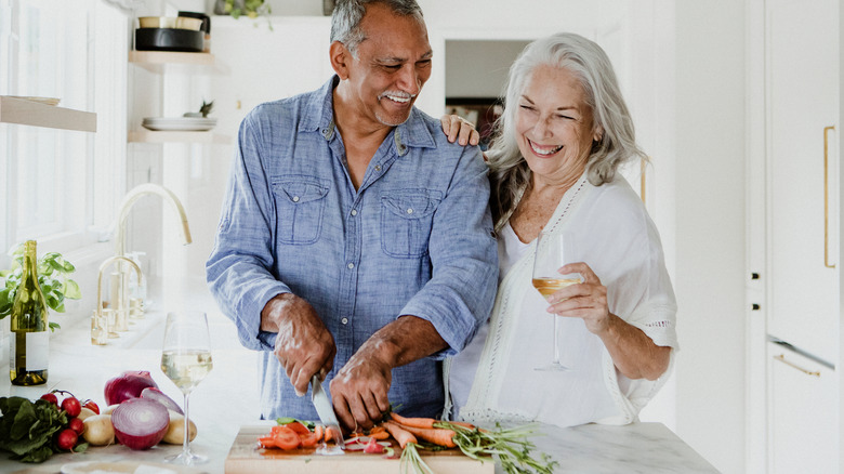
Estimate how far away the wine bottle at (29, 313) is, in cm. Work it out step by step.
Endpoints: (29, 240), (29, 386)
Real span ≈ 35.6 cm
Span in the image = 386 - 240 = 146 px
Focal length ≈ 850 px
Depth = focal length × real span / span in the image = 850 × 35.6 / 146 = 207.3 cm
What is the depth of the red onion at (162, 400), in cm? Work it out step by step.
Endpoints: (140, 393), (183, 412)
Real span ≈ 8.4 cm
Span in the image = √((183 - 140)² + (412 - 393)²) = 47 px
Depth = focal length × real span / span in the image = 850 × 8.4 / 47 = 151.9 cm
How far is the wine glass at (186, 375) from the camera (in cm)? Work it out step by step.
Endpoints: (186, 311), (186, 465)
Real span ≈ 23.9 cm
Span in the image = 465 - 311 = 154 px
Depth = focal length × real span / span in the image = 850 × 23.9 / 154 = 131.9 cm
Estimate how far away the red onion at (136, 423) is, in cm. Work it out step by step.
Endpoints: (111, 421), (169, 421)
Real span ≈ 9.7 cm
Span in the image = 169 - 111 = 58 px
Depth = focal length × real span / span in the image = 850 × 9.7 / 58 = 142.2 cm
